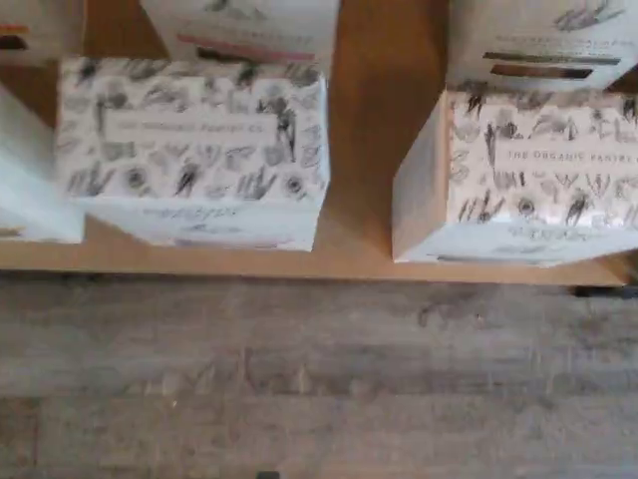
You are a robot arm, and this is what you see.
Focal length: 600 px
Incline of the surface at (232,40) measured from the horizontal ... 87°
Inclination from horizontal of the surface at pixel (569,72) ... 88°
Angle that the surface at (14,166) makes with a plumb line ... 3°
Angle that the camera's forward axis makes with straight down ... 10°
